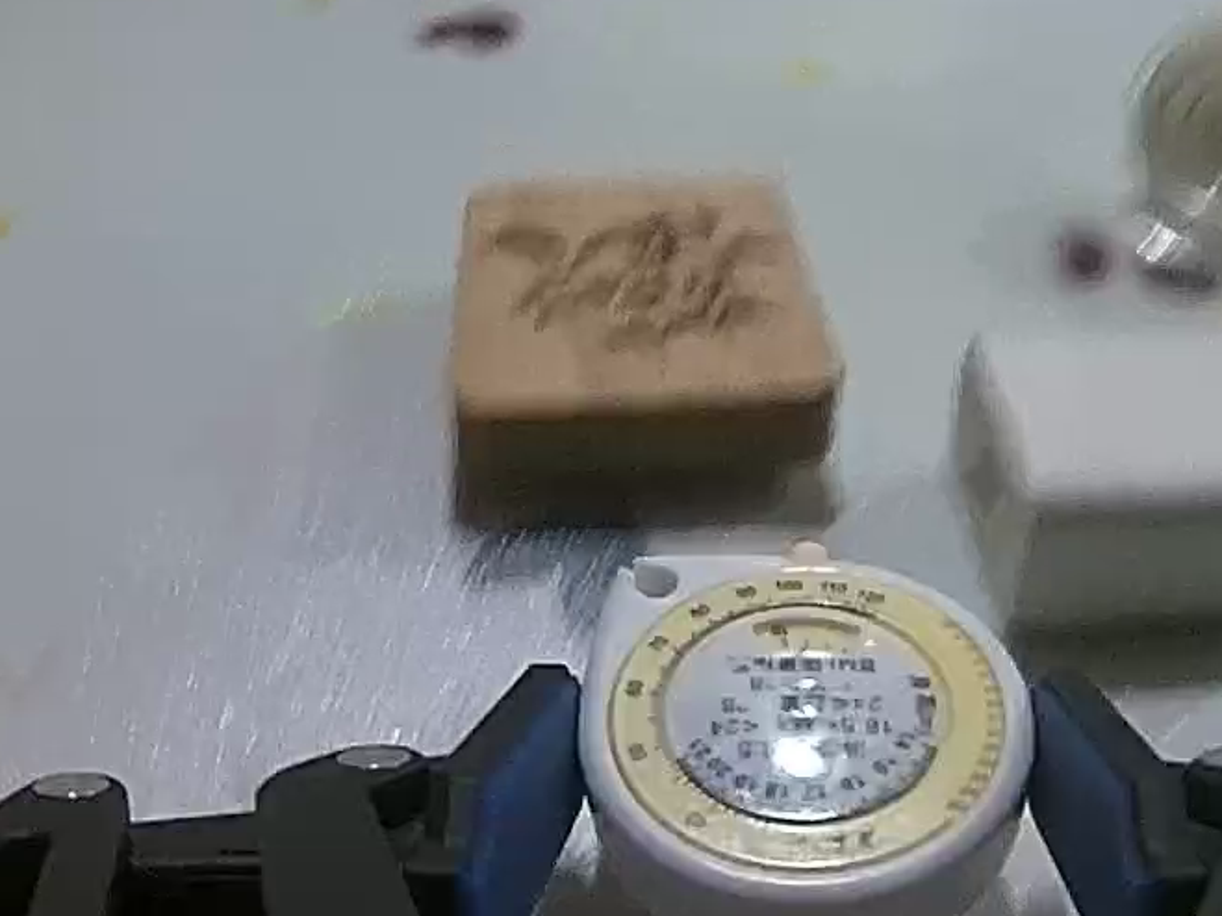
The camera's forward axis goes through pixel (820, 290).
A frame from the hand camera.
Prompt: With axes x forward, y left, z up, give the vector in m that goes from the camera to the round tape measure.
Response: (0.130, 0.000, -0.035)

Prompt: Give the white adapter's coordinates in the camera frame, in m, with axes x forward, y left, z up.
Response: (0.198, -0.051, -0.017)

